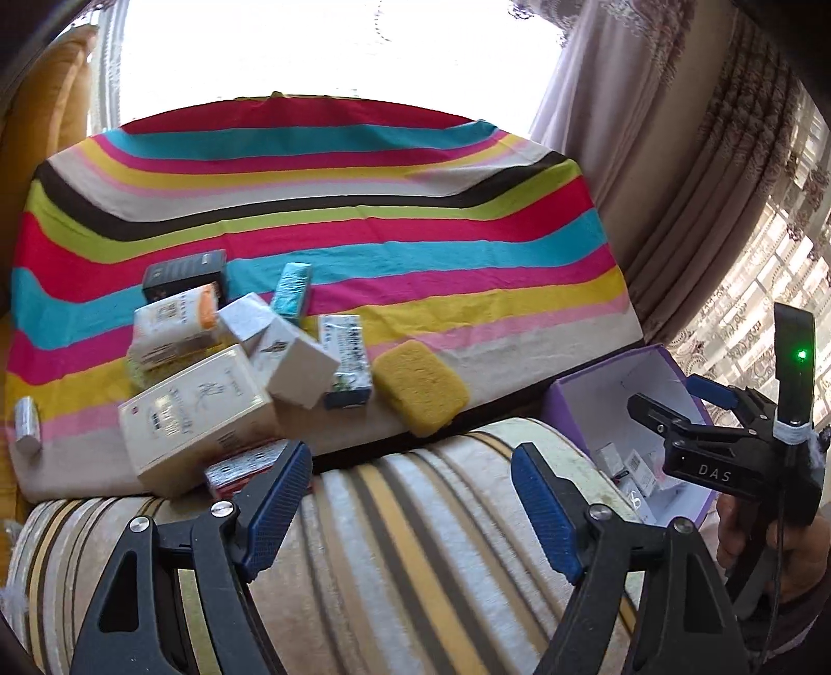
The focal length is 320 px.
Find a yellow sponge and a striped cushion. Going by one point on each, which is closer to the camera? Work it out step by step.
Yellow sponge: at (418, 387), depth ≈ 22.1 cm
Striped cushion: at (416, 545), depth ≈ 13.4 cm
Compare the depths: 13.4 < 22.1
Closer to the camera: striped cushion
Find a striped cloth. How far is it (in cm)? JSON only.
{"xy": [364, 218], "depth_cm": 41.0}
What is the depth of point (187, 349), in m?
0.195
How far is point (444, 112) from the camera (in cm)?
57.0
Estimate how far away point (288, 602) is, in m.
0.102
